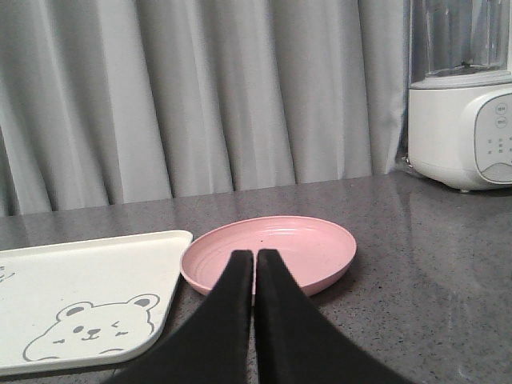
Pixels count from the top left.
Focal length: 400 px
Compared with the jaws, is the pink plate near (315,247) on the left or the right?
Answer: From what I can see, right.
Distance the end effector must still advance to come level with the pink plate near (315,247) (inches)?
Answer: 12.7 in from the fingertips.
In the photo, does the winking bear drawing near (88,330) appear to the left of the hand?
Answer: Yes
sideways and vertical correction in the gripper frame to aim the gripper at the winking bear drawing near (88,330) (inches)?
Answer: It's 6.1 in left and 7.8 in down in the gripper's frame.
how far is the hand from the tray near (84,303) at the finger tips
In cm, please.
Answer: About 37.2 cm.
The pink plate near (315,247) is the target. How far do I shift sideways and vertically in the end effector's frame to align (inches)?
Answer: To line the gripper up with the pink plate near (315,247) in its own frame, it should move 3.0 in right and 7.2 in down.
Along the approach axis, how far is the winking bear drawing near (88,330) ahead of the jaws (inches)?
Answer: Something like 7.9 in.
